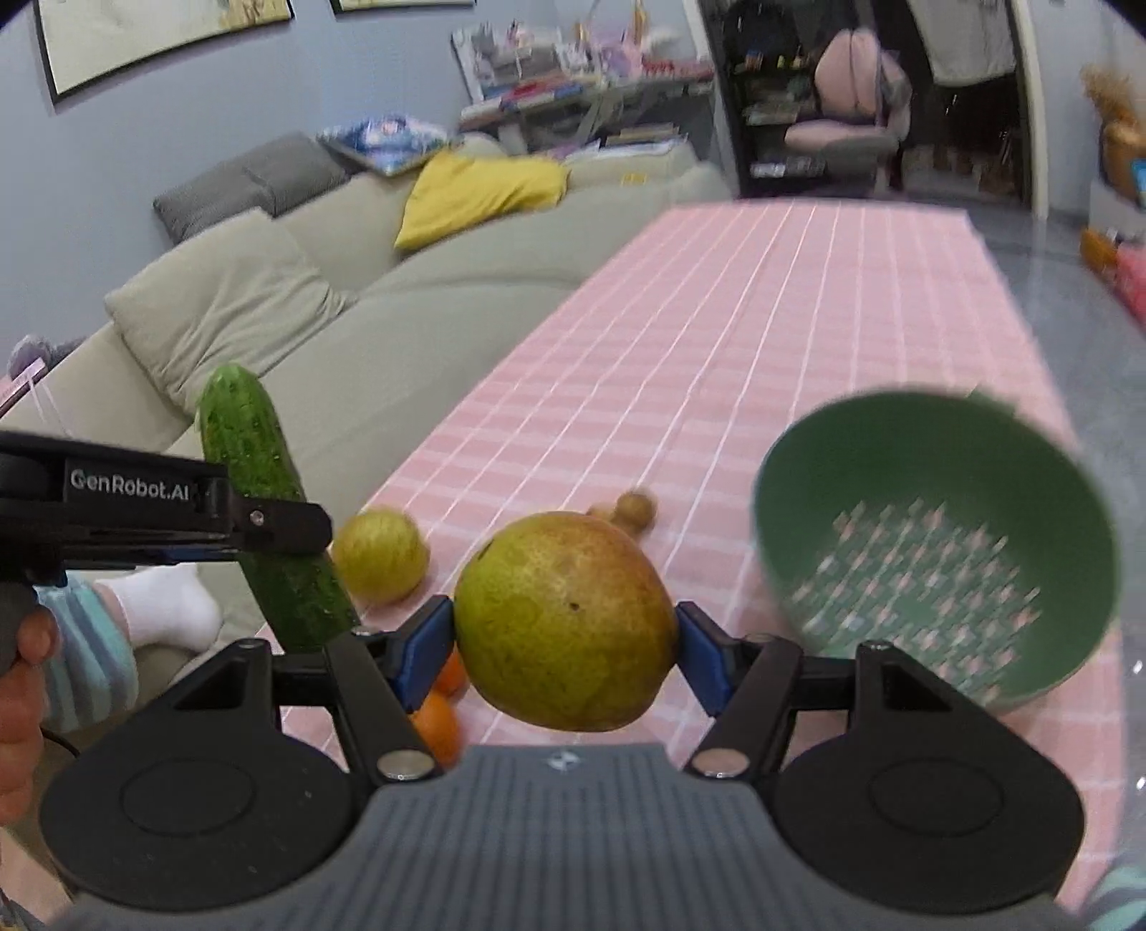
**Question:** To widen the gap between the green colander at (939, 552) and the pear at (566, 620) by moving only the pear at (566, 620), should it be shoved left or right in the image?
**Answer:** Left.

**Question:** If the image is split into two equal columns numbered 0 and 1 from the right, which holds the green colander at (939, 552), column 1 or column 0?
**Answer:** Column 0.

**Question:** Suppose scene points in front of the lens get negative z values. Which object's z is the minimum of the two, the pear at (566, 620) or the green colander at (939, 552)?
**Answer:** The green colander.

